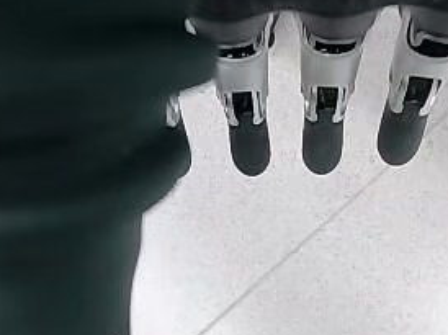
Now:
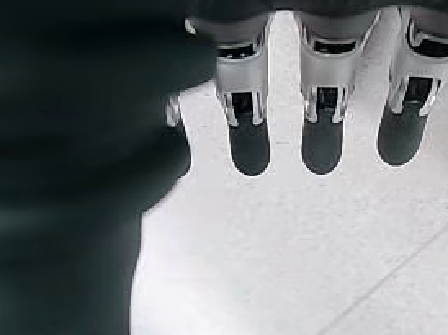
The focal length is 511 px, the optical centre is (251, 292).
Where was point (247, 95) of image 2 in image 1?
on the gripper
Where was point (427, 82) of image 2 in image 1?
on the gripper
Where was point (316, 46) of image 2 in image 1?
on the gripper
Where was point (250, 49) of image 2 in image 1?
on the gripper
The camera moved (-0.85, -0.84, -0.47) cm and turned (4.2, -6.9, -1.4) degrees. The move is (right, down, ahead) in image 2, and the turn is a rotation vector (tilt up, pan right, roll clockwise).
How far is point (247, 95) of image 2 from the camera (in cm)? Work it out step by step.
Same point in image 1: it moves with the camera, so can't triangulate
Estimated depth: about 16.1 cm
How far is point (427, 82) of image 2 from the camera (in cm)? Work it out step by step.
Same point in image 1: it moves with the camera, so can't triangulate
Estimated depth: about 14.9 cm
